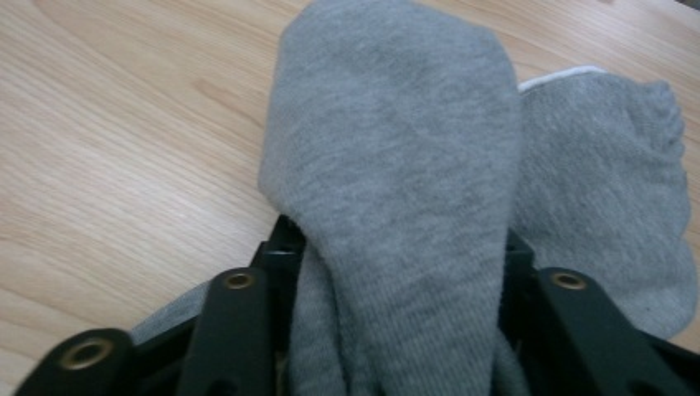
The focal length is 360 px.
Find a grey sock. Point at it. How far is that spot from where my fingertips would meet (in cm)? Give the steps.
Where the fingertips would meet: at (377, 218), depth ≈ 11.2 cm
Grey sock: at (392, 139), depth ≈ 8.2 cm
Forward = object depth − fingertip depth = 8.2 − 11.2 = -3.0 cm
Right of the fingertips ≈ 0.1 cm
Down from the fingertips ≈ -2.0 cm
Straight-line distance = √(forward² + right² + down²) = √((-3.0)² + 0.1² + (-2.0)²) = 3.6 cm
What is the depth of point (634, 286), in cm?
12.7
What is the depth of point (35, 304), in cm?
11.9
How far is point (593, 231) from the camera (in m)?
0.130
